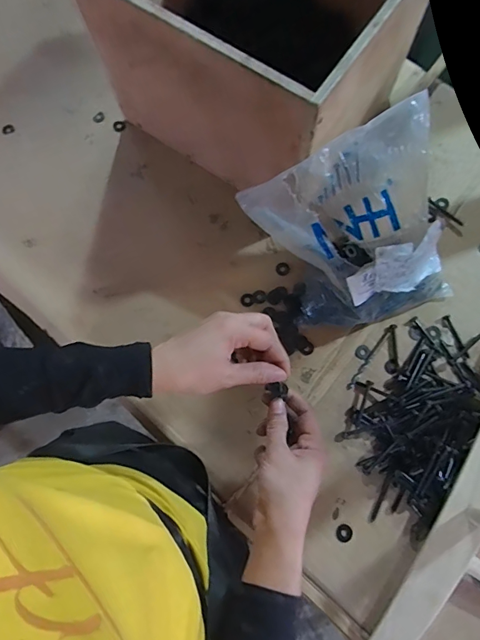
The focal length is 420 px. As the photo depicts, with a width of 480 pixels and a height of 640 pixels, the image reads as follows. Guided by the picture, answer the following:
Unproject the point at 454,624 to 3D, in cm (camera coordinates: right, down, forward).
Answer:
(24.9, 35.3, 49.2)

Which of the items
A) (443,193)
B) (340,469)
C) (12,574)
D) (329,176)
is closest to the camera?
(12,574)

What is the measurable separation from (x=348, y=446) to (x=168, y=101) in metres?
0.51

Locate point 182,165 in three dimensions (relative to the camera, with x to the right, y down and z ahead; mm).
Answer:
(-86, -230, 632)

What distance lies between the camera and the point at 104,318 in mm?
580

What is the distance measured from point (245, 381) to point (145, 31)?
0.38 meters

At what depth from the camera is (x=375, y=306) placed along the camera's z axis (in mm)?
530

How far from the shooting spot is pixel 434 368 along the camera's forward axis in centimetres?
55.6

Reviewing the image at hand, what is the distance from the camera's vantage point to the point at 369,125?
44.6cm

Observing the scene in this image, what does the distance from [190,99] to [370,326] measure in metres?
0.37

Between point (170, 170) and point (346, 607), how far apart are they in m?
0.62

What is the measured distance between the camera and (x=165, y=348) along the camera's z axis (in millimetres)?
388

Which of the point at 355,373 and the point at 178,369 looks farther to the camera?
the point at 355,373

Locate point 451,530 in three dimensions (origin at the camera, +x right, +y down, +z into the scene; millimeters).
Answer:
(237, 236, 476)

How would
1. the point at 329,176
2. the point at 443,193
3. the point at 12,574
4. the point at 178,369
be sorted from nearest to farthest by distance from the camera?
the point at 12,574, the point at 178,369, the point at 329,176, the point at 443,193

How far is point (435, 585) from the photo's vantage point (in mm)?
456

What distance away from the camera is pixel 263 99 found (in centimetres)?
42.6

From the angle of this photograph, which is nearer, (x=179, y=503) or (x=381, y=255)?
(x=179, y=503)

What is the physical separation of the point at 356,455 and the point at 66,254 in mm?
492

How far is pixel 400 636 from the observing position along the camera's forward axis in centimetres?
44.4

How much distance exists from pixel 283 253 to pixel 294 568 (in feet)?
1.29

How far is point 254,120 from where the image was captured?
1.565ft
